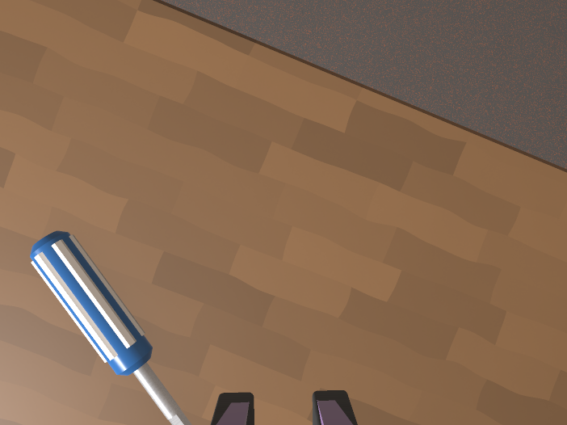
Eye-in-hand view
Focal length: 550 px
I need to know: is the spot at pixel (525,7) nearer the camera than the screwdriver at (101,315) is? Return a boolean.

False

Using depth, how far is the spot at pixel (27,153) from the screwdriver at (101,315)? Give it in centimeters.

8.0 cm.

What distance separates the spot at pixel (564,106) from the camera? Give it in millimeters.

1087 mm.

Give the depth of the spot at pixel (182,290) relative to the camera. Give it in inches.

9.7 in.

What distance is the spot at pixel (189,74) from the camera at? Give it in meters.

0.245 m.

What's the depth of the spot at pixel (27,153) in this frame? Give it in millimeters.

243 mm.

